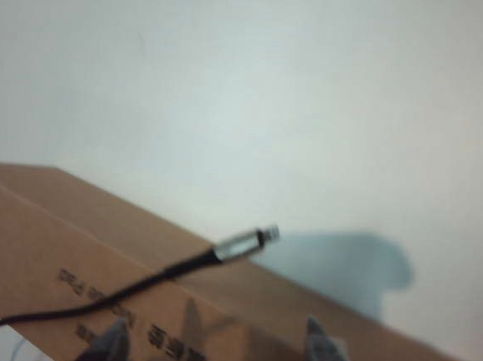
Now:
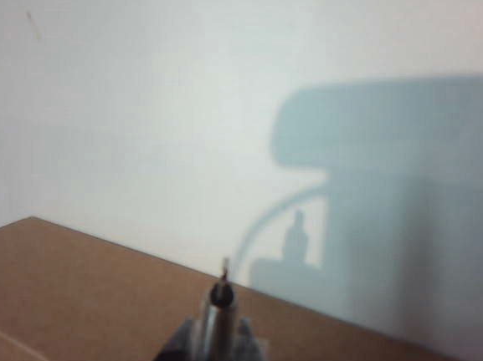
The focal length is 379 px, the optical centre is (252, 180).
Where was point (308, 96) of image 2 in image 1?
[314, 145]
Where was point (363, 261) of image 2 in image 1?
[314, 253]
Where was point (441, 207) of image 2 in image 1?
[369, 228]
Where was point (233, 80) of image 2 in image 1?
[271, 122]
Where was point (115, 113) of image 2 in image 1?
[177, 115]
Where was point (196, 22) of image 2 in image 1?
[260, 82]
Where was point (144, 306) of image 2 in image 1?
[160, 241]
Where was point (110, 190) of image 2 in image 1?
[145, 166]
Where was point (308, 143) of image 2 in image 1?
[304, 172]
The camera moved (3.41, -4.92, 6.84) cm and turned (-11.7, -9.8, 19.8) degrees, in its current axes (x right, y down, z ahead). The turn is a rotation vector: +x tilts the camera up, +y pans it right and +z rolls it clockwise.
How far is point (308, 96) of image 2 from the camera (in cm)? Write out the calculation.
Same point in image 1: (314, 145)
Lens distortion: small
Corrected for the turn = (314, 145) rotated by (11.7, 9.8, -19.8) degrees = (355, 30)
Disparity in y = 30 - 96 = -66 px
Pixels from centre = 30 - 180 = -150 px
Depth = (focal length * move down - pixels from centre * move ahead) / disparity = (379 * (-4.92) - (-150) * 6.84) / (-66) = (-1864.68 - (-1026)) / (-66) = -838.68 / (-66) = 12.7 cm
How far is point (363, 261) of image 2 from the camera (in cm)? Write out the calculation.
Same point in image 1: (314, 253)
Lens distortion: small
Corrected for the turn = (314, 253) rotated by (11.7, 9.8, -19.8) degrees = (390, 140)
Disparity in y = 140 - 261 = -121 px
Pixels from centre = 140 - 180 = -40 px
Depth = (focal length * move down - pixels from centre * move ahead) / disparity = (379 * (-4.92) - (-40) * 6.84) / (-121) = (-1864.68 - (-273.6)) / (-121) = -1591.08 / (-121) = 13.1 cm
